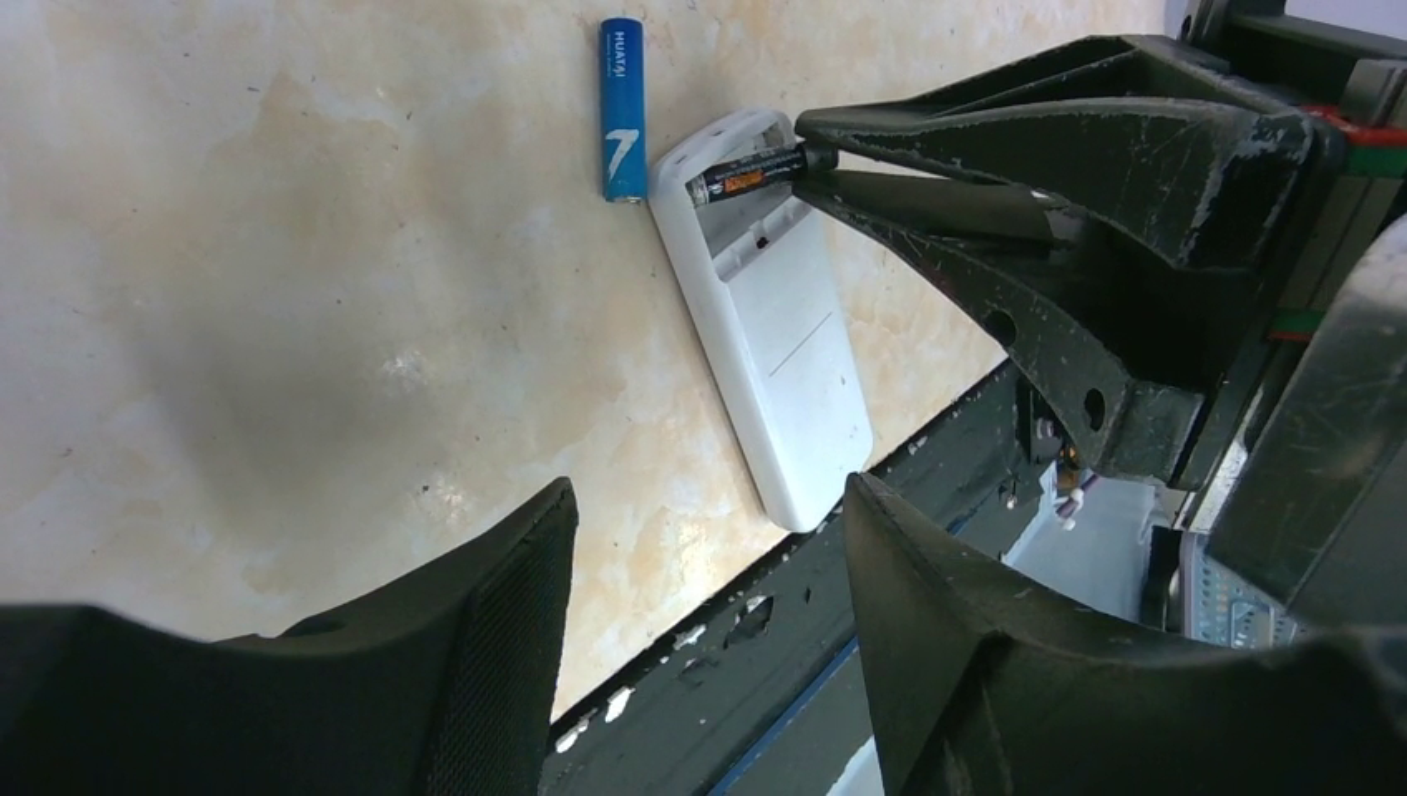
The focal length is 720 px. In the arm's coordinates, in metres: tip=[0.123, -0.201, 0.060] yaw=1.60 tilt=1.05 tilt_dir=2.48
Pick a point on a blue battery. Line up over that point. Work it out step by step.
Blue battery: pixel (623, 32)
Going straight down, the gripper lands at: (563, 455)
Error right in the picture ≈ 0.012 m
Error up in the picture ≈ 0.103 m
Picture right, in the arm's axes = (cos(yaw), sin(yaw)) = (cos(1.60), sin(1.60)) = (-0.029, 1.000)
Picture up, in the arm's axes = (-sin(yaw), cos(yaw)) = (-1.000, -0.029)
Move = error right · picture right + error up · picture up = 0.012 · (-0.029, 1.000) + 0.103 · (-1.000, -0.029) = (-0.103, 0.009) m
Goal = tip + move = (0.123, -0.201) + (-0.103, 0.009) = (0.020, -0.192) m
Distance to move = √((-0.103)² + 0.009²) = 0.103 m
Lined up before the move (within 0.02 m)? 0.103 ≥ 0.02, so no
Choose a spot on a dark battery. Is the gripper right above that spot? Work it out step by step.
Dark battery: pixel (735, 178)
Going straight down, the gripper lands at: (563, 455)
Error right in the picture ≈ 0.043 m
Error up in the picture ≈ 0.071 m
Picture right, in the arm's axes = (cos(yaw), sin(yaw)) = (cos(1.60), sin(1.60)) = (-0.029, 1.000)
Picture up, in the arm's axes = (-sin(yaw), cos(yaw)) = (-1.000, -0.029)
Move = error right · picture right + error up · picture up = 0.043 · (-0.029, 1.000) + 0.071 · (-1.000, -0.029) = (-0.072, 0.041) m
Goal = tip + move = (0.123, -0.201) + (-0.072, 0.041) = (0.051, -0.160) m
Distance to move = √((-0.072)² + 0.041²) = 0.083 m
Lined up (within 0.02 m)? 0.083 ≥ 0.02, so no
